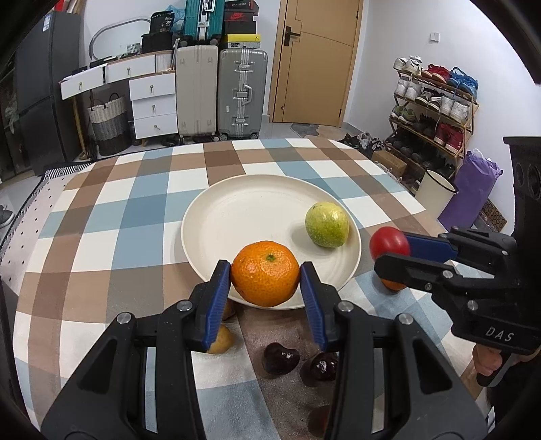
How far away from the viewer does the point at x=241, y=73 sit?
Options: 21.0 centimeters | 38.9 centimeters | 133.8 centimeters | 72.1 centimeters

133.8 centimeters

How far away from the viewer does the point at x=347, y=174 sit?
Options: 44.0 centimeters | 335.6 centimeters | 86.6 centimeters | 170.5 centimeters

44.0 centimeters

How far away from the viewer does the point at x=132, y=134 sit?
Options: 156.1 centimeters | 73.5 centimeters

156.1 centimeters

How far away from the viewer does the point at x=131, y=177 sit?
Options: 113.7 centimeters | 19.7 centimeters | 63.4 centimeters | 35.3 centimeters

35.3 centimeters

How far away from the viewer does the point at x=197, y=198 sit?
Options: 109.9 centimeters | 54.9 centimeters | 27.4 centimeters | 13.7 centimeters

27.4 centimeters

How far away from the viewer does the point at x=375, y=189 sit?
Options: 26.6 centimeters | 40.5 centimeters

40.5 centimeters

